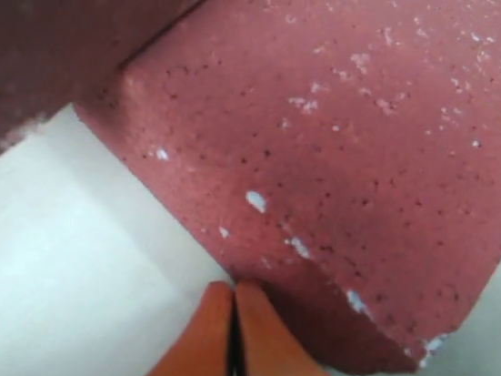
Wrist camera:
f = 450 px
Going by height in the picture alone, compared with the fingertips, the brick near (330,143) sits higher.
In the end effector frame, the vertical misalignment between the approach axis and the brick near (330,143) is 0.046 metres up.
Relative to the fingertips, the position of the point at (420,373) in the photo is lower.
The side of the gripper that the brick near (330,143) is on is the right.
